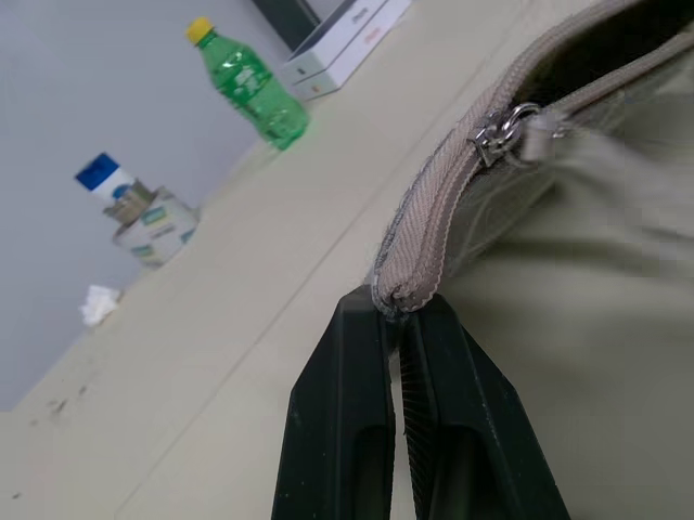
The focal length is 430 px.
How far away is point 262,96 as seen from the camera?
0.448 m

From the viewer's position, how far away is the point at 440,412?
62 mm

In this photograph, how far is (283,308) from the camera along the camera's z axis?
0.872 ft

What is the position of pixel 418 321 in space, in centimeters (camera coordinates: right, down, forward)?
(1.2, 1.0, 7.3)

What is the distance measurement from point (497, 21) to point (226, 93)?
269 millimetres

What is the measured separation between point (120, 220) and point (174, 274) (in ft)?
0.313

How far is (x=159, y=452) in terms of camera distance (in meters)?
0.248

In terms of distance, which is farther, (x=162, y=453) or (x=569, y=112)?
(x=162, y=453)

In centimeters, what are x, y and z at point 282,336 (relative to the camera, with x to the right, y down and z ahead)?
(-3.7, 4.3, 24.6)

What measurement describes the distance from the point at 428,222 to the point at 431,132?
229 millimetres

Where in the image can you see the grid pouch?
[495, 197]

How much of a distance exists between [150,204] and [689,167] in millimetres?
489

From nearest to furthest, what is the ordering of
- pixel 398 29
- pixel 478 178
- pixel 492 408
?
1. pixel 492 408
2. pixel 478 178
3. pixel 398 29

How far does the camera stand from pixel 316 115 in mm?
496

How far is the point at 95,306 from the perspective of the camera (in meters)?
0.515

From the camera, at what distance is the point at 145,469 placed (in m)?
0.246

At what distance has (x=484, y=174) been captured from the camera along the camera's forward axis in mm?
85

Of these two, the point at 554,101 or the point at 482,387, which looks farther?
the point at 554,101
